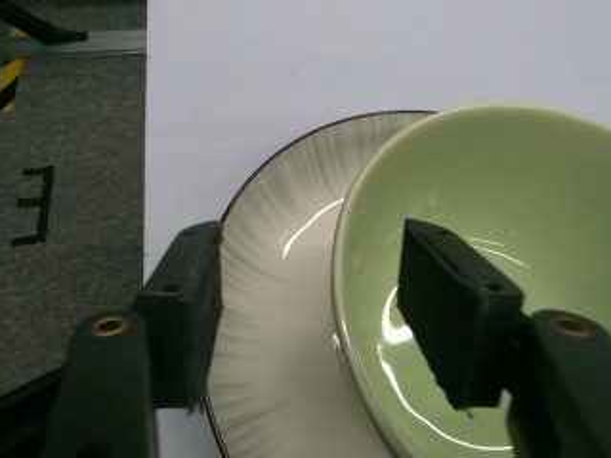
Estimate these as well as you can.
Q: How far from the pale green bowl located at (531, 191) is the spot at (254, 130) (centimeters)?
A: 12.6cm
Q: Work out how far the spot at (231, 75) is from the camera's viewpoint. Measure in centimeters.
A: 22.8cm
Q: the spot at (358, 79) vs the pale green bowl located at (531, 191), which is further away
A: The spot at (358, 79)
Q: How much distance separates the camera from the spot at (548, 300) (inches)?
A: 6.3in
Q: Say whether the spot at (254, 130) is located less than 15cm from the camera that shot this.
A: No
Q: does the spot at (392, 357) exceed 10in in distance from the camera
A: No
